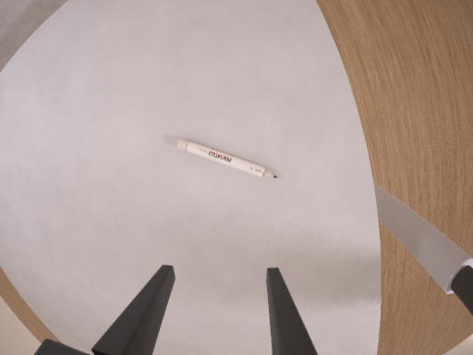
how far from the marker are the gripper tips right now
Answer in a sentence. Distance is 5.4 inches.
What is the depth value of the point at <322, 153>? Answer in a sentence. That's 9.9 inches.
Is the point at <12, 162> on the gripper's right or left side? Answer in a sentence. Pretty sure it's left.
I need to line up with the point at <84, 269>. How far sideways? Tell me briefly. For the point at <84, 269>: 10.3 inches left.
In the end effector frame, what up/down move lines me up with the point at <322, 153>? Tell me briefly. Estimate: 1.9 inches up.
